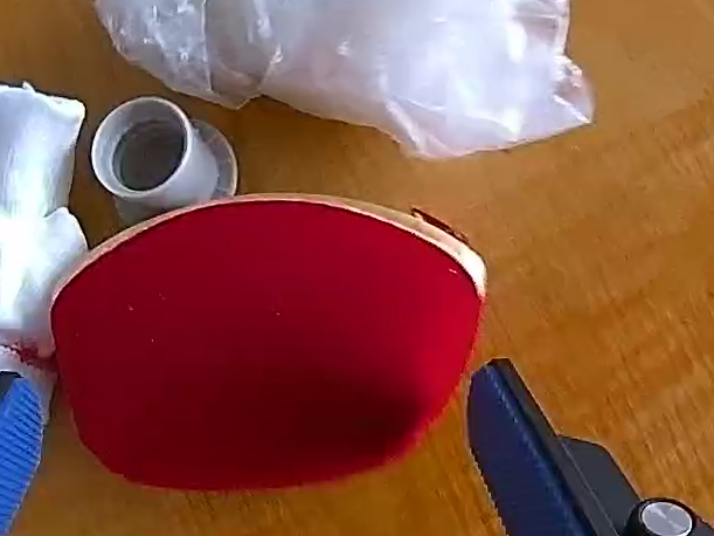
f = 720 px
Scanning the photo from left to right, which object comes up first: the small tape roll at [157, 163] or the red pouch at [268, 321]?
The small tape roll
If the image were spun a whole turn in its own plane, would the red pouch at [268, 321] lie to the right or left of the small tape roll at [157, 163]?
Right
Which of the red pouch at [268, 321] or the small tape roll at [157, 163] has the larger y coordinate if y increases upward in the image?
The small tape roll
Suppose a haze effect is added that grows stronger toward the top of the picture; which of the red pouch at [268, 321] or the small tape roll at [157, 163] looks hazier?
The small tape roll
